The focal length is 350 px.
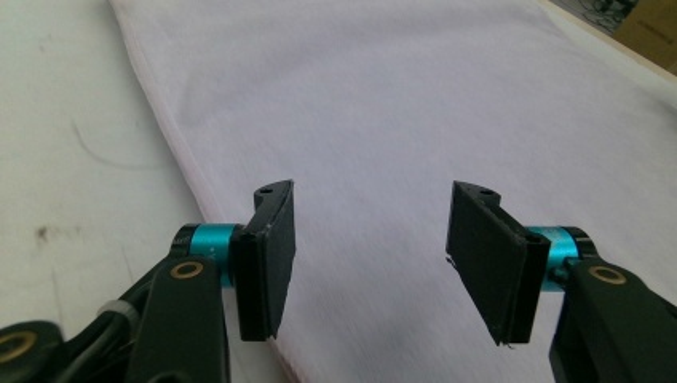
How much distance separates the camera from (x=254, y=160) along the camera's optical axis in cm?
15.7

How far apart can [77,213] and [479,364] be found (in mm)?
153

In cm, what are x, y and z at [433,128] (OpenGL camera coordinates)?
(5.5, 3.7, -20.1)

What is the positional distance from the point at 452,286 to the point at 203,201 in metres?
0.10

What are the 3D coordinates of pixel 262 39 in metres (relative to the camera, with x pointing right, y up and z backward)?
(-0.049, 0.097, -0.220)

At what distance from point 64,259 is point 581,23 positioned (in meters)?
0.52

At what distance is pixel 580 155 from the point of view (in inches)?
8.63

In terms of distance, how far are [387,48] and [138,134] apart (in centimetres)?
17.5

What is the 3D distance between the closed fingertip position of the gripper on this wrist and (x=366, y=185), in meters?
0.05

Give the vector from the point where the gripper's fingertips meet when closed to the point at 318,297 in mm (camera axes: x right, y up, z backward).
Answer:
(-17, -30, -10)

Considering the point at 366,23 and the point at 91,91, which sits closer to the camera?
the point at 91,91

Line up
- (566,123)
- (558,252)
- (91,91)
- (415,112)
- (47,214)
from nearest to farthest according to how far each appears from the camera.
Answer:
1. (558,252)
2. (47,214)
3. (91,91)
4. (415,112)
5. (566,123)

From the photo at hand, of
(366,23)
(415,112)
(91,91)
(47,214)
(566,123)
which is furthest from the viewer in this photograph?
(366,23)

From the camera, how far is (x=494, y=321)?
0.252 feet

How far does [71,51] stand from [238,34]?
9.0cm

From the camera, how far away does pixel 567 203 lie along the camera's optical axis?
187 mm

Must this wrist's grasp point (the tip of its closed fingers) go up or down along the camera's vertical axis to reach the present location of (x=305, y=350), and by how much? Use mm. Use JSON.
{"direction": "down", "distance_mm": 44}

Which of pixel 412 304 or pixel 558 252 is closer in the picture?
pixel 558 252

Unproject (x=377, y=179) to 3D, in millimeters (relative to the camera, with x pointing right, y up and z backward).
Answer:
(18, 6, -166)

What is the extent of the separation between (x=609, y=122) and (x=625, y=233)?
4.58 inches

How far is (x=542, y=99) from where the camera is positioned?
25.5cm

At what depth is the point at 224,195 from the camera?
0.14 m

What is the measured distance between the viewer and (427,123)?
0.20m

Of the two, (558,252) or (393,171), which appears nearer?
(558,252)

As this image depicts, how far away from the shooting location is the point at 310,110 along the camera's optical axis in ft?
0.61

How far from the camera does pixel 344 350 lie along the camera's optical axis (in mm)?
114

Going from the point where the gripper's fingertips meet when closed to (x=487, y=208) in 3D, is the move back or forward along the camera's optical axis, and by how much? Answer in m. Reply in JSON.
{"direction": "back", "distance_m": 0.029}
